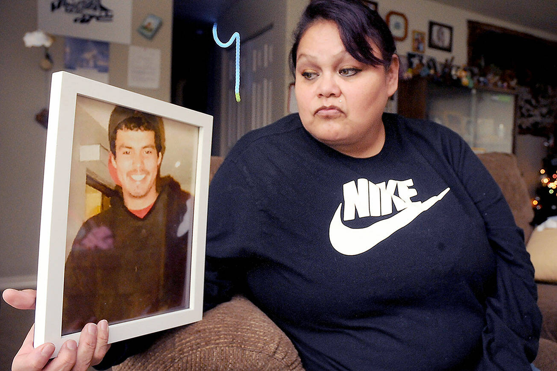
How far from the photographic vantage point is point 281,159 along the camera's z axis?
0.78 meters

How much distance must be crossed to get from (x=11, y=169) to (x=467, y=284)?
2585 millimetres

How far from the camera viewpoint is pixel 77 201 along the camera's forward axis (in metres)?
0.40

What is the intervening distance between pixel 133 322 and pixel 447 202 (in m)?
0.60

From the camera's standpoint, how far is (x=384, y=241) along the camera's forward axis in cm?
73

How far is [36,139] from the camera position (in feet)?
8.26

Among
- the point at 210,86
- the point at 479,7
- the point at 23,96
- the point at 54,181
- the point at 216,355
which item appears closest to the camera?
the point at 54,181

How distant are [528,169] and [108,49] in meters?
4.45

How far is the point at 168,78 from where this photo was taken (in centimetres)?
270

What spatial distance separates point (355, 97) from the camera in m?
0.72

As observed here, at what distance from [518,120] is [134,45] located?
405 centimetres

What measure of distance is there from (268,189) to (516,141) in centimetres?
437

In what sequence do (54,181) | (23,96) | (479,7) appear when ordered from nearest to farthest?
(54,181) → (23,96) → (479,7)

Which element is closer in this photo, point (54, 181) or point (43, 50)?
point (54, 181)

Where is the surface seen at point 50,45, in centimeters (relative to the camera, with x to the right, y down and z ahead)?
(-137, -84, 248)

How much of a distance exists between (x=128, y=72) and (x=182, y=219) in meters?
2.41

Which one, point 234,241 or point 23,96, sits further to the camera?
point 23,96

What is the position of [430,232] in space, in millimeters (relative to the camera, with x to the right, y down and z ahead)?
(274, 85, 745)

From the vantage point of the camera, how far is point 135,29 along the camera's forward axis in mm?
2619

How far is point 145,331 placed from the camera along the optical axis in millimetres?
478

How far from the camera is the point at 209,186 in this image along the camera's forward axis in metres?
0.81

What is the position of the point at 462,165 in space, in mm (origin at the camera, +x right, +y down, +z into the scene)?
(388, -43, 870)

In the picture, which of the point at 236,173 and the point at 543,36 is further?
the point at 543,36
